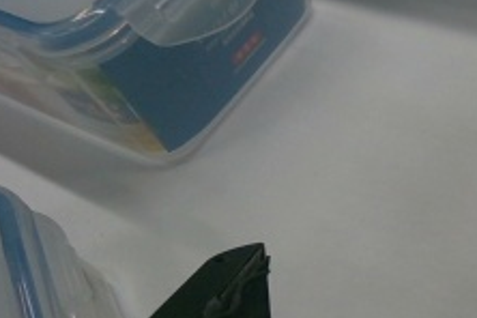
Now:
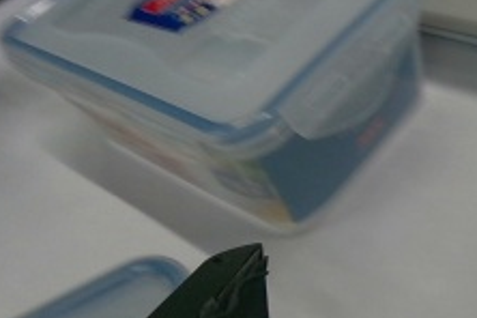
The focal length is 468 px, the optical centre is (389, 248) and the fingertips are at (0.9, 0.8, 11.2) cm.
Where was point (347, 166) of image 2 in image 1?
[223, 86]
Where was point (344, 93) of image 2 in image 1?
out of view
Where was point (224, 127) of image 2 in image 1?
[49, 29]
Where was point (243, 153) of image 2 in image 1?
[79, 60]
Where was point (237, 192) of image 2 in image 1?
[91, 116]
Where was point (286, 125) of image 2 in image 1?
[129, 27]
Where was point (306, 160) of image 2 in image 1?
[168, 76]
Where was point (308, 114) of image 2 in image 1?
[157, 17]
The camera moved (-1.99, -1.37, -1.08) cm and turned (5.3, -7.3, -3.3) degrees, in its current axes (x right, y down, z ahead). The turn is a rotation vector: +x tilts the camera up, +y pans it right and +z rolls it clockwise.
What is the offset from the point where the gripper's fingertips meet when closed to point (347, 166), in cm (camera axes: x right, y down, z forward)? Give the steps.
Same point in image 1: (223, 86)
Lens distortion: small
Without the rotation = (223, 86) rotated by (-5.3, 7.3, 3.3) degrees = (299, 131)
Shift in x = 299 - 347 = -48 px
Pixels from centre = 299 - 389 = -90 px
Depth = (focal length * move right - pixels from centre * move ahead) / shift = (468 * (-1.99) - (-90) * (-1.08)) / (-48) = (-931.32 - 97.2) / (-48) = -1028.52 / (-48) = 21.4 cm
Right of the camera = (x - centre x) * depth / focal length = (347 - 389) * 21.4 / 468 = -1.9 cm
Down from the camera = (y - centre y) * depth / focal length = (166 - 248) * 21.4 / 468 = -3.7 cm
From the fingertips = (right, down, depth) - fingertips = (-1.9, -3.7, 21.4) - (0.9, 0.8, 11.2) = (-2.8, -4.5, 10.2) cm
Would the fingertips close on that exact spot? no
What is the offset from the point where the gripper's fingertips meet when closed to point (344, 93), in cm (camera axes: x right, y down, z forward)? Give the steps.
Same point in image 1: out of view, so can't triangulate
Estimated depth ≈ 18.3 cm
Right of the camera = (x - centre x) * depth / focal length = (344 - 389) * 18.3 / 468 = -1.8 cm
Down from the camera = (y - centre y) * depth / focal length = (93 - 248) * 18.3 / 468 = -6.1 cm
From the fingertips = (right, down, depth) - fingertips = (-1.8, -6.1, 18.3) - (0.9, 0.8, 11.2) = (-2.7, -6.9, 7.1) cm
Would the fingertips close on that exact spot? no
